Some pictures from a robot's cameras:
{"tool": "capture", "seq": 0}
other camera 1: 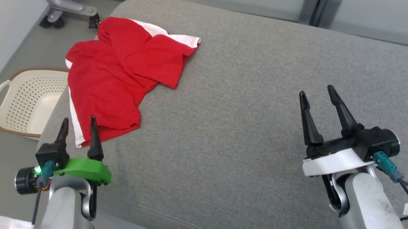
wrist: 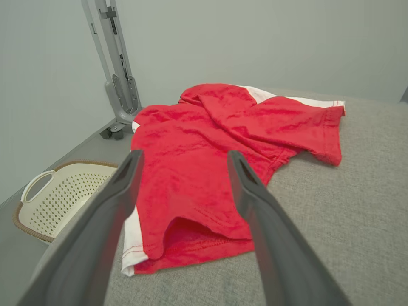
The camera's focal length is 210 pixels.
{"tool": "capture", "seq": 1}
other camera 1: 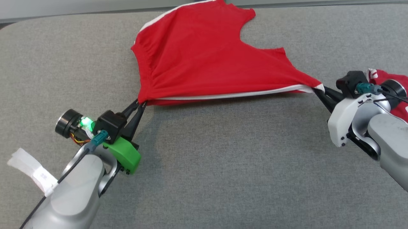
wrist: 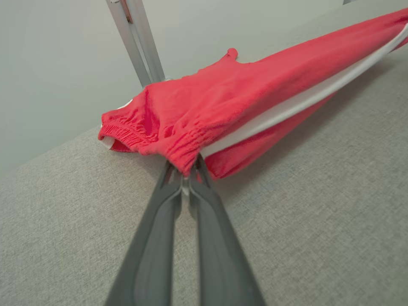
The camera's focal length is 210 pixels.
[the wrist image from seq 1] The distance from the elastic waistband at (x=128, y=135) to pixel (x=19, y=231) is 149 millimeters.
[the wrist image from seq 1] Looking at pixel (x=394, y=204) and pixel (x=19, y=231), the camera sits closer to pixel (x=394, y=204).
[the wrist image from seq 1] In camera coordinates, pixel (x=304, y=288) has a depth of 134 millimeters.
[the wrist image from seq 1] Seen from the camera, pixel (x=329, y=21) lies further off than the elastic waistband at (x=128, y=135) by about 216 millimeters.
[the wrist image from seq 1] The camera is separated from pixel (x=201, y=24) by 604 millimeters.
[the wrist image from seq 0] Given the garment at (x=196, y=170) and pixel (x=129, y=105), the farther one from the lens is pixel (x=129, y=105).
